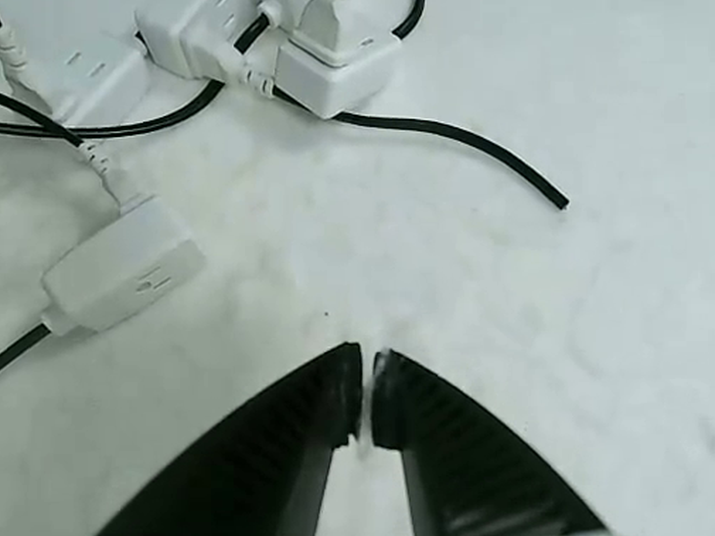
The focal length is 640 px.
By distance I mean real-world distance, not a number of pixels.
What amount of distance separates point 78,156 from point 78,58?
0.039 m

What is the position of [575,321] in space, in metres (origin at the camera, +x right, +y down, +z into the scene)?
(0.082, 0.020, 0.234)

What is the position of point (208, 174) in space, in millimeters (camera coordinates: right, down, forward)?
(-61, -38, 269)

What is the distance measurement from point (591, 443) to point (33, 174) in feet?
0.788

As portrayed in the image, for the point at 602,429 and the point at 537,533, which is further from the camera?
the point at 602,429

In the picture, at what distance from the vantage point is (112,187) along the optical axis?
0.817 feet

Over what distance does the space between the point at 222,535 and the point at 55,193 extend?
21.9cm

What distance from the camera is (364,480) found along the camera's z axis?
0.694ft

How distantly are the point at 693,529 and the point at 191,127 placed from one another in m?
0.244

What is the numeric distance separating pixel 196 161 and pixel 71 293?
0.078 metres

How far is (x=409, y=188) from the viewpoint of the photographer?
26.3 centimetres

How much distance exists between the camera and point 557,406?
0.722 ft

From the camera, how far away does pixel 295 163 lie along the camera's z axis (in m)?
0.271

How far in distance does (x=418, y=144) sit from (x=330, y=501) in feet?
0.487

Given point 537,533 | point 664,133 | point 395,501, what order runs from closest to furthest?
point 537,533
point 395,501
point 664,133

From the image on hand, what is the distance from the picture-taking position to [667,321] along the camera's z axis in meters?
0.233

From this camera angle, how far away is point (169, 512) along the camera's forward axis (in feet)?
0.294

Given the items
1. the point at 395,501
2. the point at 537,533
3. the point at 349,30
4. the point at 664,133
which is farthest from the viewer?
the point at 664,133

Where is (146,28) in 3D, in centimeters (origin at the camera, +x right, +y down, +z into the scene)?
(-8.6, -9.7, 27.1)

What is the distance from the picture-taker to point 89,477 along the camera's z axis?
0.216 m

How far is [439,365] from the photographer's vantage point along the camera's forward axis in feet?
0.750

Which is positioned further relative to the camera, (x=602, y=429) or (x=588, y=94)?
(x=588, y=94)
